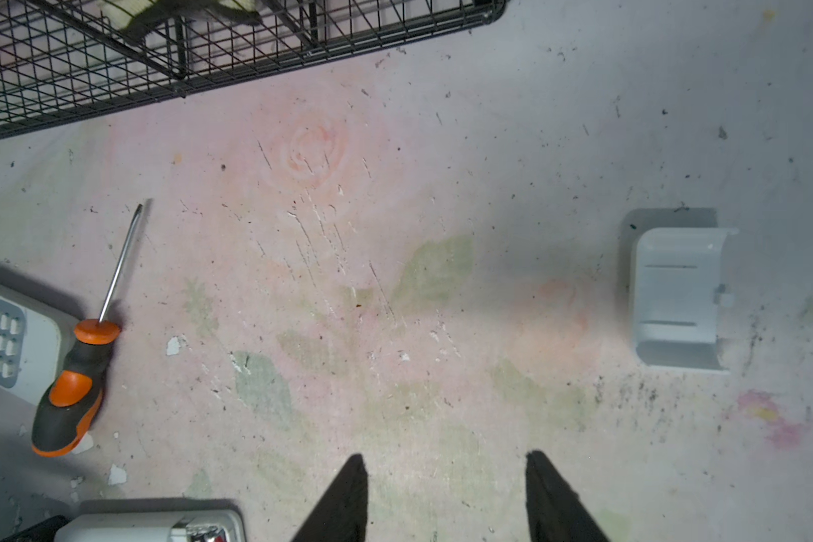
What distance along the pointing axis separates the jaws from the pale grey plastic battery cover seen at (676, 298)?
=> I'd say 6.5 centimeters.
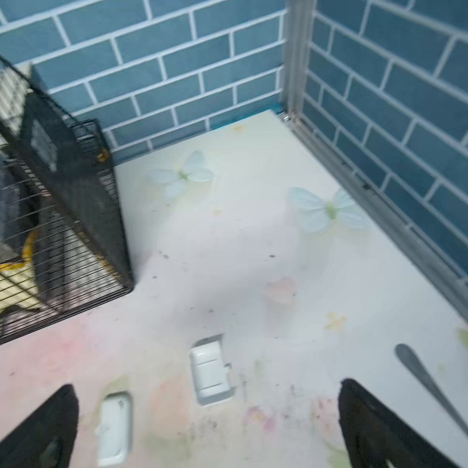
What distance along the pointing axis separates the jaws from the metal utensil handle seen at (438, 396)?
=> I'd say 9.7 centimeters.
